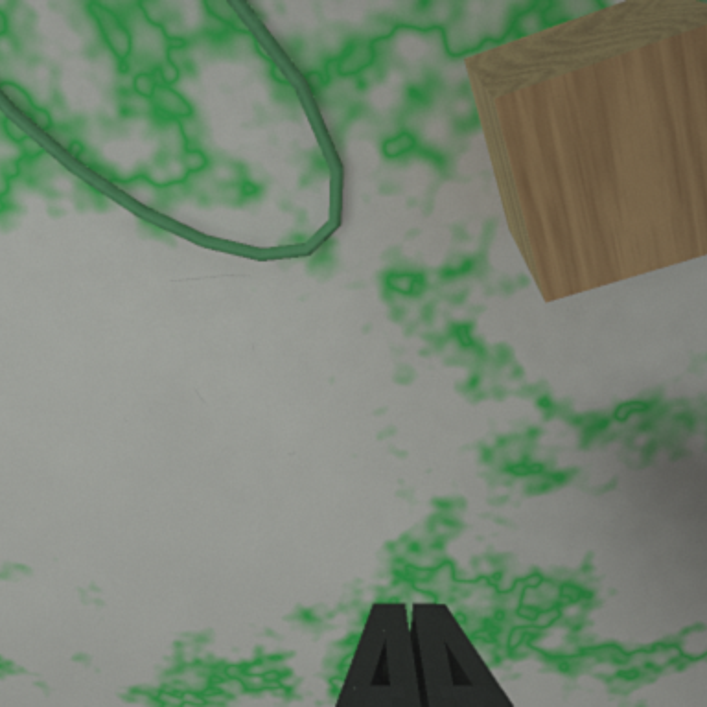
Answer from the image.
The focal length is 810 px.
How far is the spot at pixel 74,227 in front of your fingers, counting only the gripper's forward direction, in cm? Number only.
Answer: 9.3
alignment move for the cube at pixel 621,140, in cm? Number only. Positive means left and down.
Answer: [-3.7, -5.6]
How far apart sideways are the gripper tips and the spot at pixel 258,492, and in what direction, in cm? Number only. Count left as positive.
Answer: 2.9
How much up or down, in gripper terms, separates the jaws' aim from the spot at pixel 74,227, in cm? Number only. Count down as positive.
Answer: -2.6
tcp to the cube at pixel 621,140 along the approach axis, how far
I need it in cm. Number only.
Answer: 5.3
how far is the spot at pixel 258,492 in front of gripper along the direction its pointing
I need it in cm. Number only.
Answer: 9.1
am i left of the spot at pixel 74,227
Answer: no
